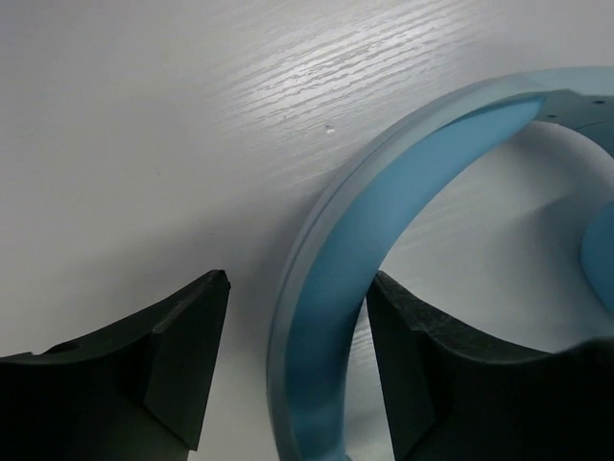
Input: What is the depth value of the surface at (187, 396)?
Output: 4.2 inches
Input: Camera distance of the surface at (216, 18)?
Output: 5.2 inches
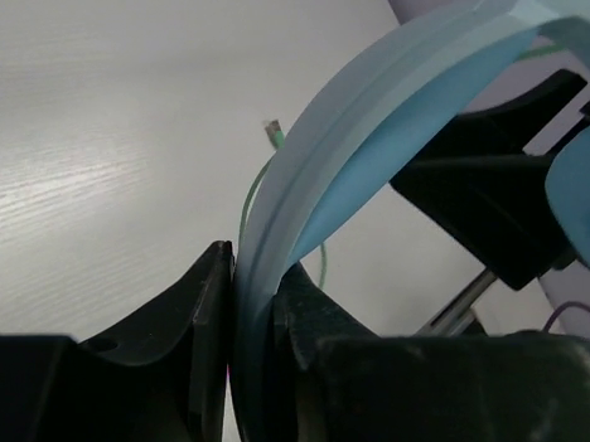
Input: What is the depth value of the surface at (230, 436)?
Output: 15.7 inches
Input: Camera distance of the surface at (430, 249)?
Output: 25.3 inches
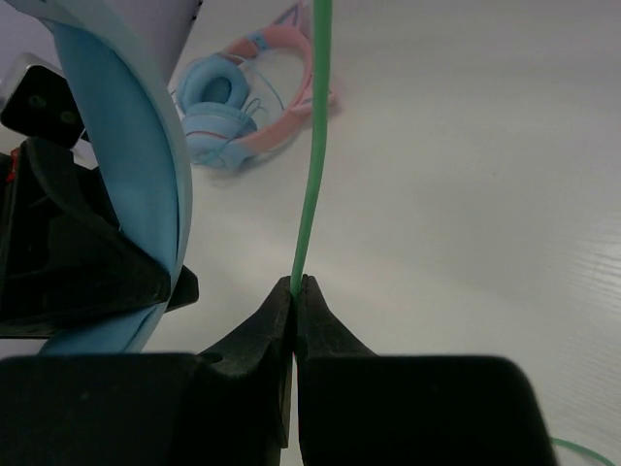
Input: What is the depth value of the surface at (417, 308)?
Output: 11.8 inches
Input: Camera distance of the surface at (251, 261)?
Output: 16.4 inches
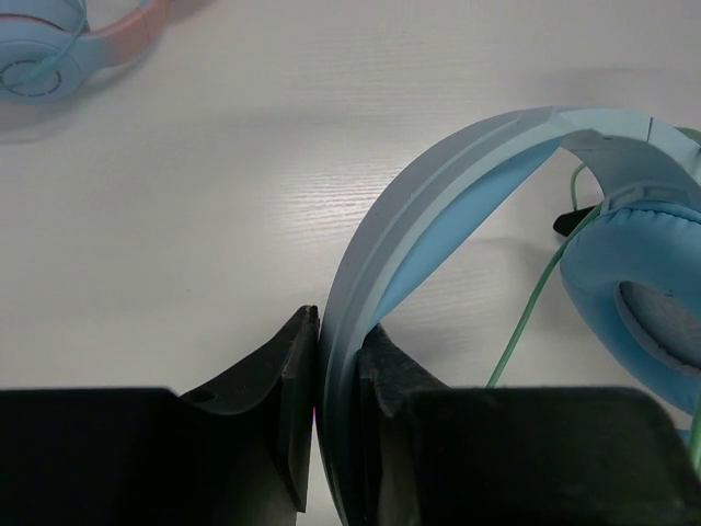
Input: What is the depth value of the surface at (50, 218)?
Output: 11.9 inches
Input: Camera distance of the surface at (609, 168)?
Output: 6.1 inches
